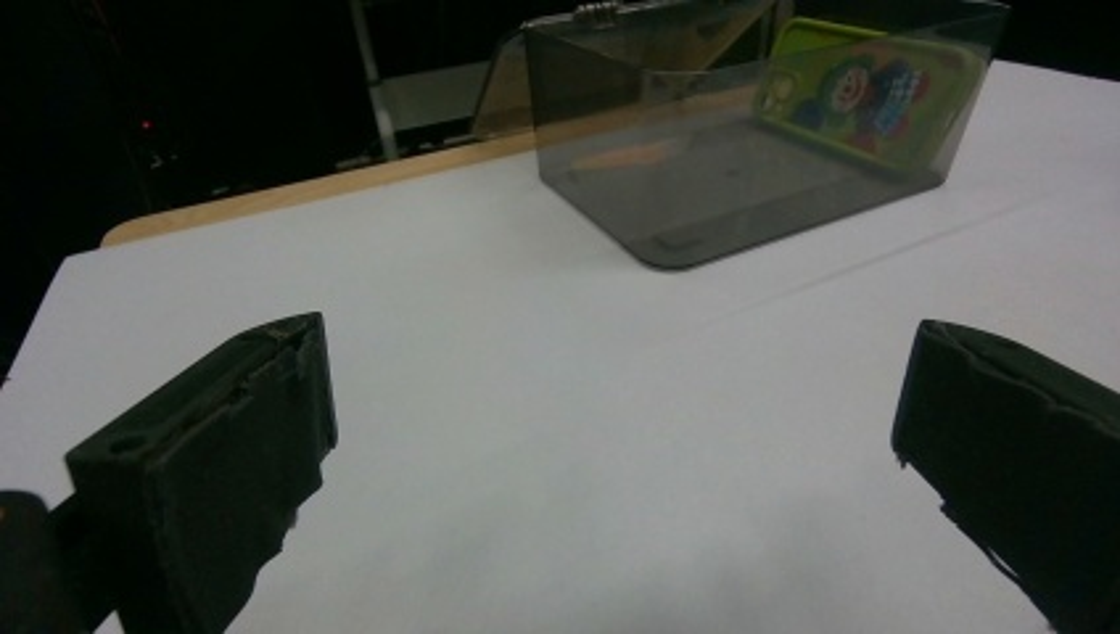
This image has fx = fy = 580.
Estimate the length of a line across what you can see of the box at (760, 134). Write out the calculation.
True size ≈ 25.3 cm
Edge pixels: (537, 134), (960, 134)
Apparent size = 960 - 537 = 423 px
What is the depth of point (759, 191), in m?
0.290
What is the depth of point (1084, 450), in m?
0.062
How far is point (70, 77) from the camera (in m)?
1.033
